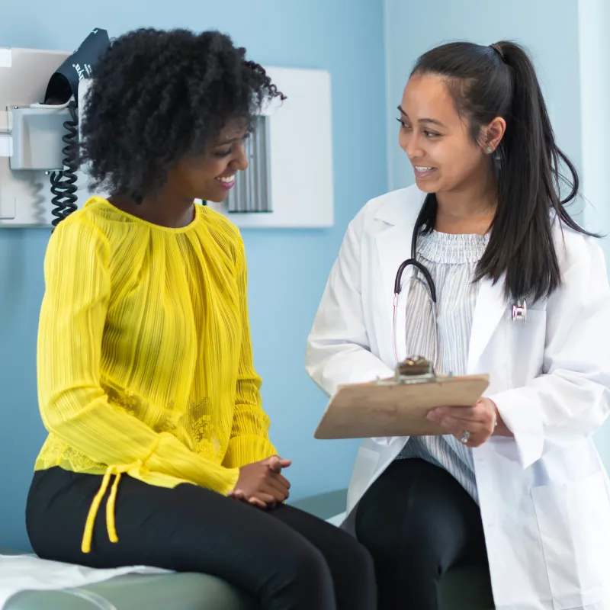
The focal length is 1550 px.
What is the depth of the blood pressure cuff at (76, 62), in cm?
260.5
